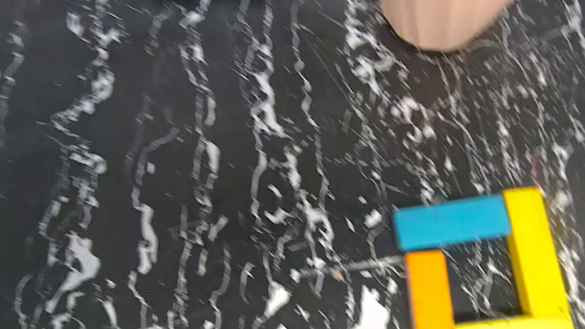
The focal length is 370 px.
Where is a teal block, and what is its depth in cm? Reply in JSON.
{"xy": [473, 219], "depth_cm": 29.8}
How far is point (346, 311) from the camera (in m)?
0.290
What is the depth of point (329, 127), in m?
0.337
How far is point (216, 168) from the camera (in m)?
0.323
